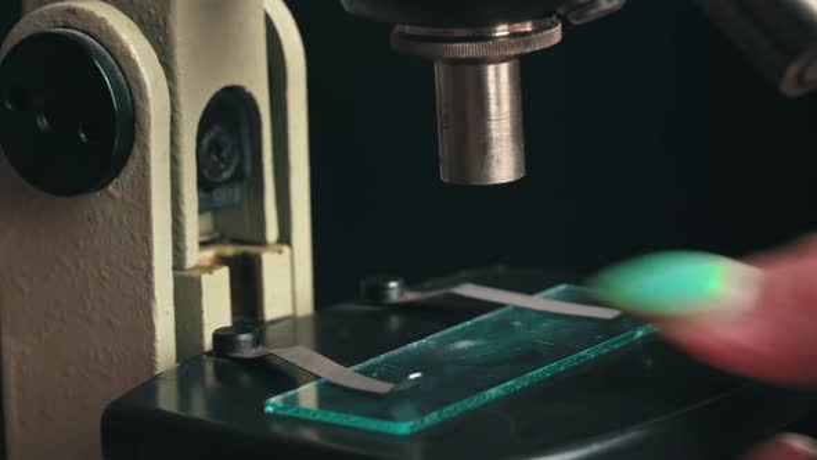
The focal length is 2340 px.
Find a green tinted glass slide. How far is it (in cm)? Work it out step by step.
Location: (464, 369)
Opposite edges: (270, 413), (650, 327)
Size in the image = √((650 − 270)² + (413 − 327)²) = 390 px
True size ≈ 6.0 cm
Distance = focal length × true size / size in the image = 2340 × 6.0 / 390 = 36.0 cm
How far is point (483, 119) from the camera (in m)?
0.360
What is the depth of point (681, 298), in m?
0.331
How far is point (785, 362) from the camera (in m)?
0.316
